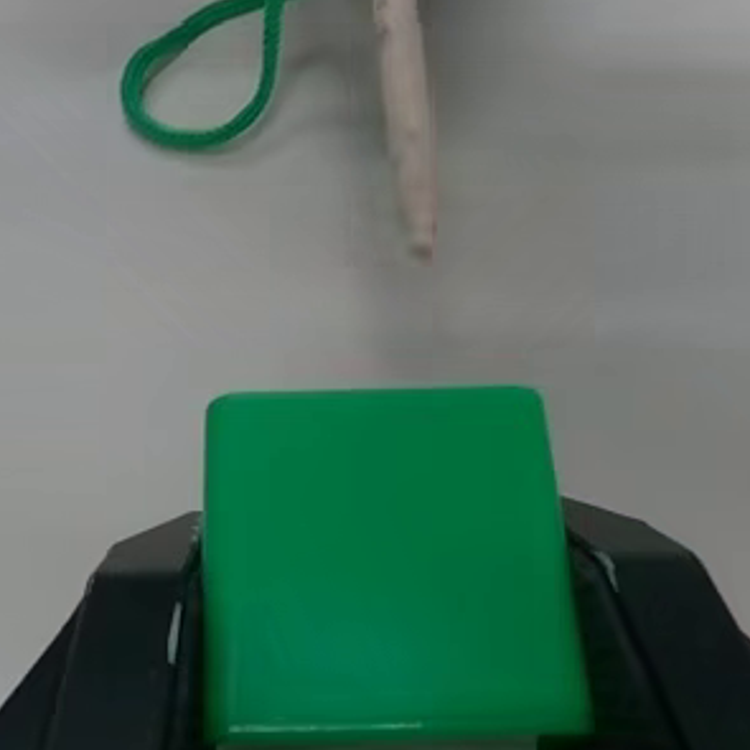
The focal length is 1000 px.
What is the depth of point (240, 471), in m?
0.08
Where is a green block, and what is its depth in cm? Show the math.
Position in the image: (390, 588)
Opposite edges: (205, 595), (571, 582)
Span in the image = √((571 − 205)² + (595 − 582)²) = 366 px
Real span ≈ 2.8 cm
Depth = focal length × real span / span in the image = 1000 × 2.8 / 366 = 7.7 cm
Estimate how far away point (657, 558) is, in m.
0.08
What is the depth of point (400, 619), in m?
0.07
